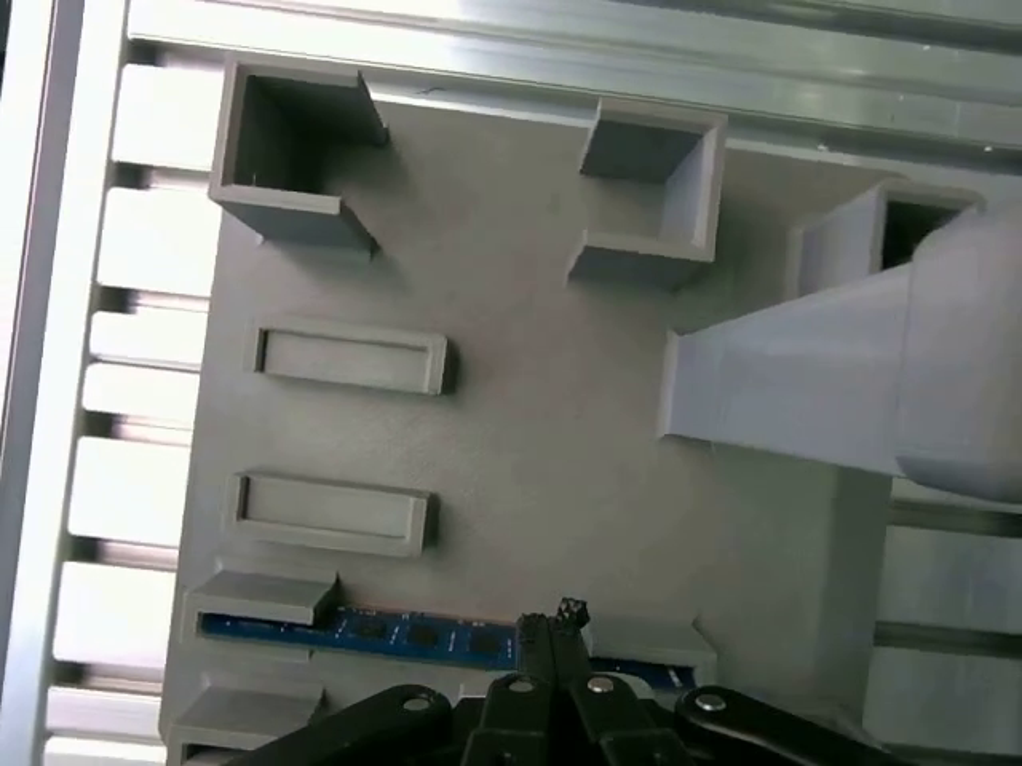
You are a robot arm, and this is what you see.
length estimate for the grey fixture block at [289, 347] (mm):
56
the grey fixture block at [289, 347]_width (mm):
17
